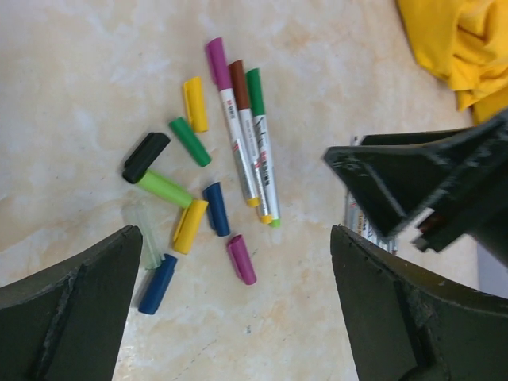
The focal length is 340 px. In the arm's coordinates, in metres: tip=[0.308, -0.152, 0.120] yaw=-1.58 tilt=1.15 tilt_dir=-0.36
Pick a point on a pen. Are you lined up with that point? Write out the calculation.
Pen: pixel (213, 47)
Where the gripper would land if lowered straight down: (137, 239)
Offset right in the picture ≈ 0.049 m
Offset up in the picture ≈ 0.152 m
Picture right, in the arm's axes = (cos(yaw), sin(yaw)) = (cos(-1.58), sin(-1.58)) = (-0.009, -1.000)
Picture up, in the arm's axes = (-sin(yaw), cos(yaw)) = (1.000, -0.009)
Move = offset right × picture right + offset up × picture up = 0.049 × (-0.009, -1.000) + 0.152 × (1.000, -0.009) = (0.152, -0.050) m
Goal = tip + move = (0.308, -0.152) + (0.152, -0.050) = (0.460, -0.202) m
Distance to move = √(0.152² + (-0.050)²) = 0.160 m
Lined up (within 0.02 m)? 0.160 ≥ 0.02, so no
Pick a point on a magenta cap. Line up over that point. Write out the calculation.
Magenta cap: pixel (237, 250)
Where the gripper would land if lowered straight down: (137, 239)
Offset right in the picture ≈ 0.081 m
Offset up in the picture ≈ -0.008 m
Picture right, in the arm's axes = (cos(yaw), sin(yaw)) = (cos(-1.58), sin(-1.58)) = (-0.009, -1.000)
Picture up, in the arm's axes = (-sin(yaw), cos(yaw)) = (1.000, -0.009)
Move = offset right × picture right + offset up × picture up = 0.081 × (-0.009, -1.000) + (-0.008) × (1.000, -0.009) = (-0.009, -0.081) m
Goal = tip + move = (0.308, -0.152) + (-0.009, -0.081) = (0.299, -0.233) m
Distance to move = √((-0.009)² + (-0.081)²) = 0.081 m
Lined up already (within 0.02 m)? 0.081 ≥ 0.02, so no
